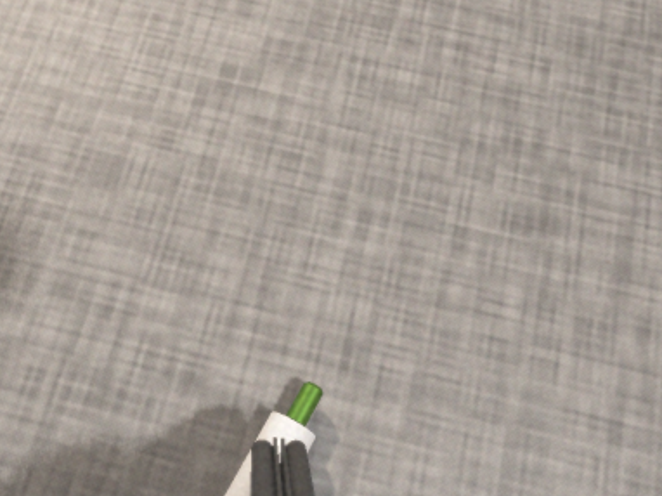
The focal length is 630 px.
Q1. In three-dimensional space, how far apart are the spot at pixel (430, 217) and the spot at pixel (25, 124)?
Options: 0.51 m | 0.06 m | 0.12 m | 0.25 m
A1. 0.12 m

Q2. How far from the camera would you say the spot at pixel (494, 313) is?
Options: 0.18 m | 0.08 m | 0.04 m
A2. 0.18 m

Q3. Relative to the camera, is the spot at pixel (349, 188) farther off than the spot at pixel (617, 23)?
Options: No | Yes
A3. No

